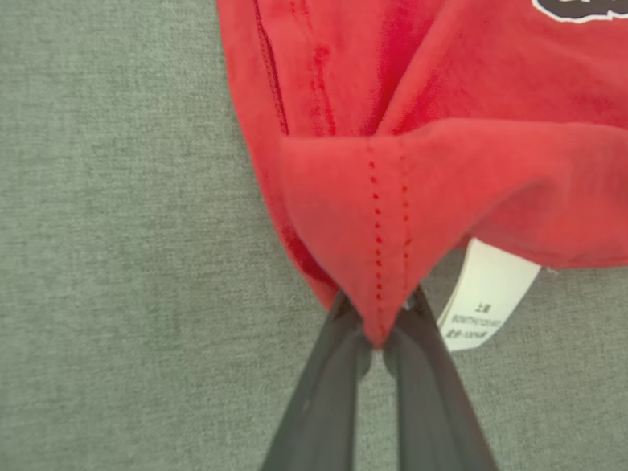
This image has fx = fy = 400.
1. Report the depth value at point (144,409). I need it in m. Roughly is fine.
approximately 0.12 m
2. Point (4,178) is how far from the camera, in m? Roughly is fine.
approximately 0.12 m
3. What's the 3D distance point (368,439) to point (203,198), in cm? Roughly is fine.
approximately 9 cm
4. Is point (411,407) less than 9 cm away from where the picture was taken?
yes
